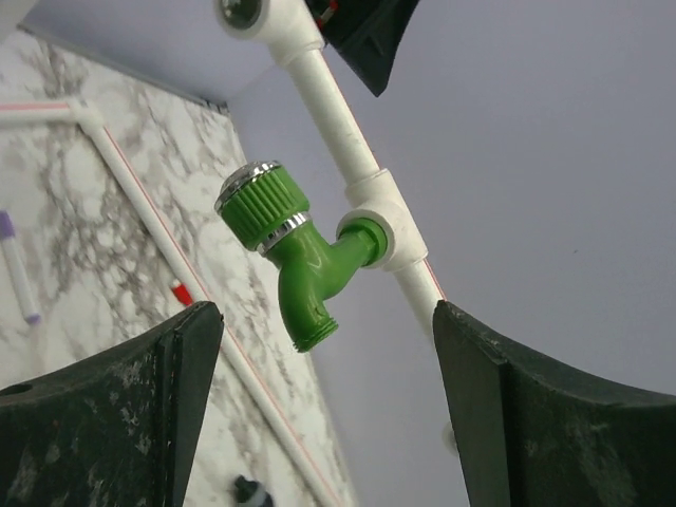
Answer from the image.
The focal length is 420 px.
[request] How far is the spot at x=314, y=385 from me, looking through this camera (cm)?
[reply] about 78 cm
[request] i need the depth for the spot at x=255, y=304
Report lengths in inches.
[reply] about 29 in
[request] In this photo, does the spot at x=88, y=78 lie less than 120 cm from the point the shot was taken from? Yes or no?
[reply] yes
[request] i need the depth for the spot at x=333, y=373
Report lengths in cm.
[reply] about 79 cm
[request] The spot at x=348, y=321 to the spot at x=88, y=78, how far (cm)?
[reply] about 57 cm
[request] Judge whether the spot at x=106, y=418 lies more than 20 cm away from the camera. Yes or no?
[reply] no
